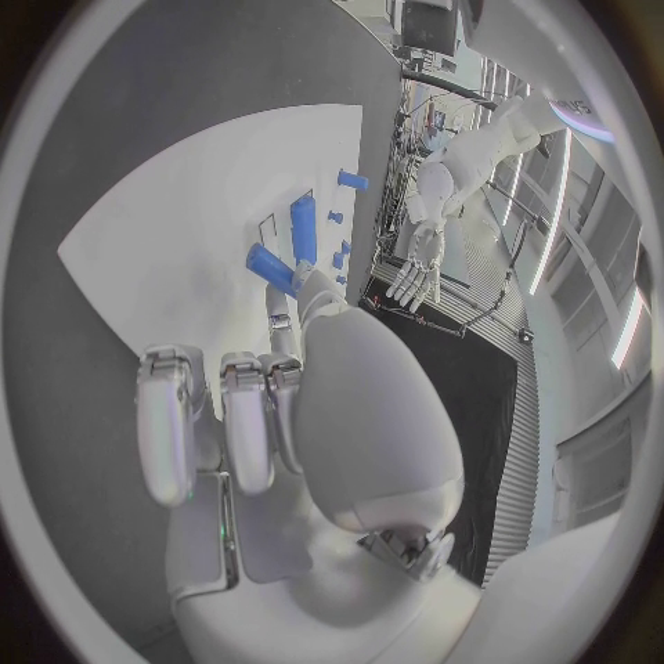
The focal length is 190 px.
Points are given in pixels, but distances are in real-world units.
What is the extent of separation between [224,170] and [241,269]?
0.215 feet

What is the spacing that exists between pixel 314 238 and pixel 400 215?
89.4 cm

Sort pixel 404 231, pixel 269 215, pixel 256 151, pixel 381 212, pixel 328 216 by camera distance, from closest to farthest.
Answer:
pixel 256 151
pixel 269 215
pixel 328 216
pixel 381 212
pixel 404 231

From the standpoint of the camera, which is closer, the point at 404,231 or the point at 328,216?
the point at 328,216

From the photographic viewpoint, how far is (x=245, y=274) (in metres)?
0.152

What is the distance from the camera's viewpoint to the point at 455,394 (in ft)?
3.287

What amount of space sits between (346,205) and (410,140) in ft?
2.431

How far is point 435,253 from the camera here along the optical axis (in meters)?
0.350

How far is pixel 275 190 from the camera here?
148 mm

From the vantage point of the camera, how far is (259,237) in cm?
15.1

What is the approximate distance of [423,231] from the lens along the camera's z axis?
37.1 centimetres

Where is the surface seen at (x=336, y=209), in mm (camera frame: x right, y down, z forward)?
(17, -154, 271)

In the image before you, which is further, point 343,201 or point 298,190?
point 343,201

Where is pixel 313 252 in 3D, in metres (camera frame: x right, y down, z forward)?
(-0.014, -0.068, 0.195)

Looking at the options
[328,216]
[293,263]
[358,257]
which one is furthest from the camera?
[358,257]

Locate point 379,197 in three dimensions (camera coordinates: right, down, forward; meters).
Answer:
(0.195, -0.390, 0.596)

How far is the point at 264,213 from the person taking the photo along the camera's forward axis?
0.147 meters

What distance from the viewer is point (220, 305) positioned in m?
0.136

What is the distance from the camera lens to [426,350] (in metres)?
1.110

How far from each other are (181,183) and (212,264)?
51mm

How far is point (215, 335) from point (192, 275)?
4.8 cm

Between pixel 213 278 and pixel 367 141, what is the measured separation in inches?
14.76
